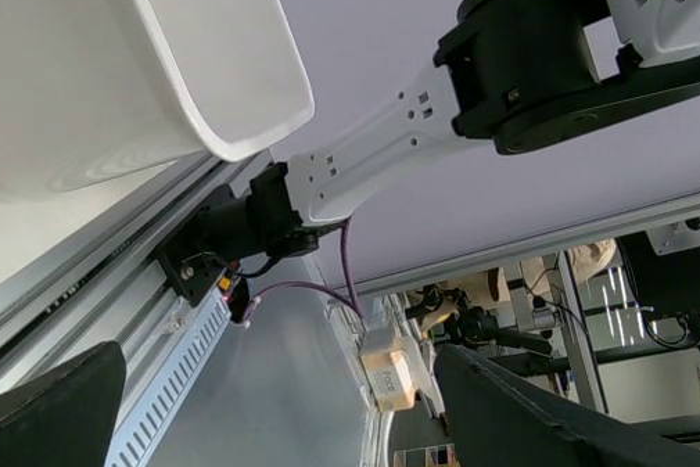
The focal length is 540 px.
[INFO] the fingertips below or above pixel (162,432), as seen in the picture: above
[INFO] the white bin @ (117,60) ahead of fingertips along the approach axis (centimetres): 17
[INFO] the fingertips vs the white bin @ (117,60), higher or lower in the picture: lower
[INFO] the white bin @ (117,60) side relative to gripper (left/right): left
